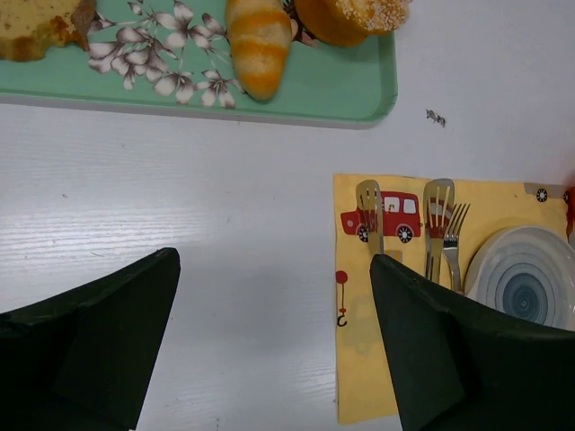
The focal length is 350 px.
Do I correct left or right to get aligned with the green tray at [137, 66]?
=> left
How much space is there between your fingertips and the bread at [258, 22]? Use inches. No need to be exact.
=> 10
